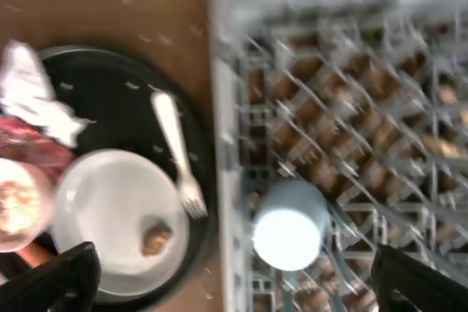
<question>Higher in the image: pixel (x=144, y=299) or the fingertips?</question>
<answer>The fingertips</answer>
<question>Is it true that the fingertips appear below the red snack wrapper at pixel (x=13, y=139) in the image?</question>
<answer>Yes</answer>
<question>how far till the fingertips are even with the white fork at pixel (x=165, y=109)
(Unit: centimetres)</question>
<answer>26.6cm</answer>
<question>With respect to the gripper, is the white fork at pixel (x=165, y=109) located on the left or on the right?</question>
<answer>Left</answer>
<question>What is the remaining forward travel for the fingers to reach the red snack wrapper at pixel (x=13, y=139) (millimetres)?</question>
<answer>283mm</answer>
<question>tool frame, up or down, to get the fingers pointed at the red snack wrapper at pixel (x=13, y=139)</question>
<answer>Down</answer>
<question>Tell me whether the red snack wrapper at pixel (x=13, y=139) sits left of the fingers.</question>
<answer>Yes</answer>
